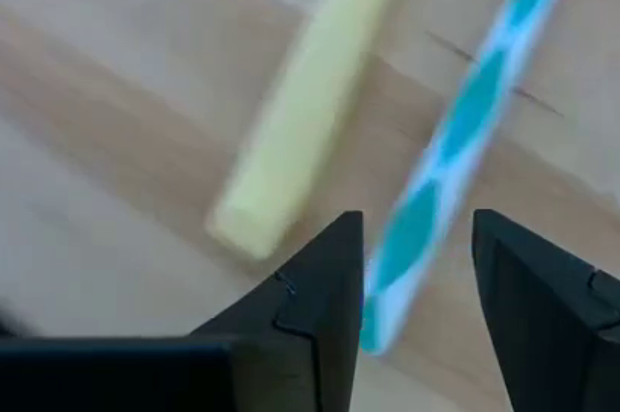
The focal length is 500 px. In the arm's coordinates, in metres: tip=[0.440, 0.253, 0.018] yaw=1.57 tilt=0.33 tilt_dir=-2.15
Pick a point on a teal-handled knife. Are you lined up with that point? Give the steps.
Teal-handled knife: at (435, 191)
Where the gripper would land: (437, 219)
Gap right in the picture ≈ -0.001 m
Gap up in the picture ≈ 0.007 m
Picture right, in the arm's axes = (cos(yaw), sin(yaw)) = (cos(1.57), sin(1.57)) = (0.001, 1.000)
Picture up, in the arm's axes = (-sin(yaw), cos(yaw)) = (-1.000, 0.001)
Move = gap right × picture right + gap up × picture up = -0.001 × (0.001, 1.000) + 0.007 × (-1.000, 0.001) = (-0.007, -0.001) m
Goal = tip + move = (0.440, 0.253) + (-0.007, -0.001) = (0.433, 0.252) m
Distance to move = √((-0.007)² + (-0.001)²) = 0.007 m
Lined up (within 0.02 m)? 0.007 < 0.02, so yes
